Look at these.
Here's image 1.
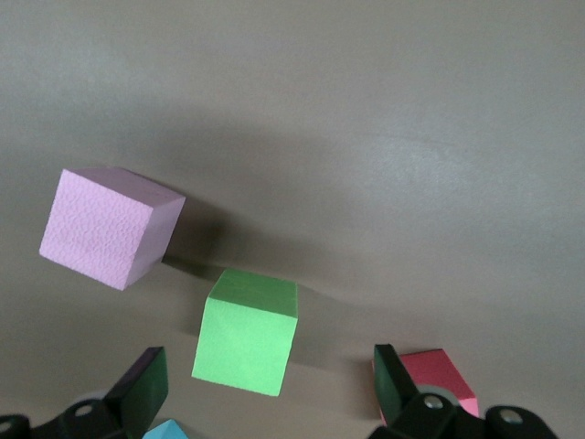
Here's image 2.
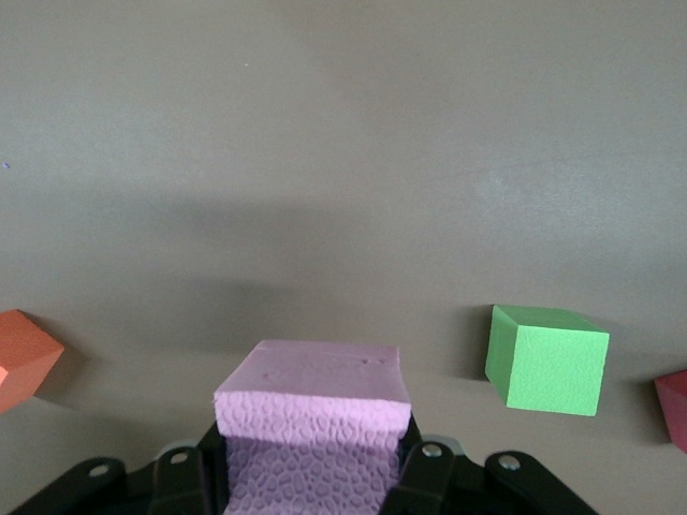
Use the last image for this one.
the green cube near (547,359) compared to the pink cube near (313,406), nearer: the pink cube
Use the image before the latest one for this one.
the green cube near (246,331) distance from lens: 232mm
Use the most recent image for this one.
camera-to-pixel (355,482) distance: 123mm
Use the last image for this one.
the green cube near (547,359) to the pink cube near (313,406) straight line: 219mm
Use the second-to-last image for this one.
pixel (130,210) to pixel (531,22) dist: 294mm
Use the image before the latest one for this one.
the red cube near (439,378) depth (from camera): 255mm
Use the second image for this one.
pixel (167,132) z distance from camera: 347mm
